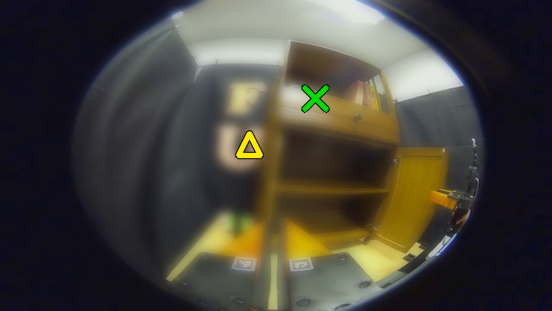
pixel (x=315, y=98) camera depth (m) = 0.43
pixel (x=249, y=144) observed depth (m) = 0.88
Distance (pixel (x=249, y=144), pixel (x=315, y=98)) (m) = 0.56
